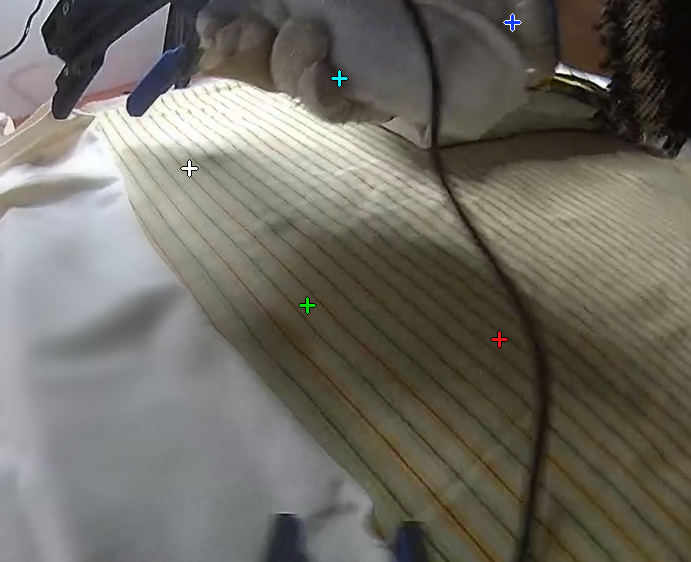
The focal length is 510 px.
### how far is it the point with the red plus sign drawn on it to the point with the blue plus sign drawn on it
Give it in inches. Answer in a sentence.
The point with the red plus sign drawn on it and the point with the blue plus sign drawn on it sit about 5.2 in from each other.

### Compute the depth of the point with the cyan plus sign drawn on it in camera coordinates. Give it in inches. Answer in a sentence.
From where the picture was taken, the point with the cyan plus sign drawn on it is about 7.9 in away.

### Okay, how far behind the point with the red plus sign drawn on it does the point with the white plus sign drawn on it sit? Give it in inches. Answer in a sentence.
Seen from the camera, the point with the white plus sign drawn on it lies further off than the point with the red plus sign drawn on it by about 4.5 in.

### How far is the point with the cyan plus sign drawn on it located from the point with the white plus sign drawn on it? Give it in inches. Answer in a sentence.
Straight-line distance, the point with the cyan plus sign drawn on it to the point with the white plus sign drawn on it: 5.7 in.

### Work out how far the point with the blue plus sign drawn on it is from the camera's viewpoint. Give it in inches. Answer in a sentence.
Measured from the camera, the point with the blue plus sign drawn on it is 7.1 in away.

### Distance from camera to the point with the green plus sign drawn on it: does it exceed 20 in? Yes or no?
No.

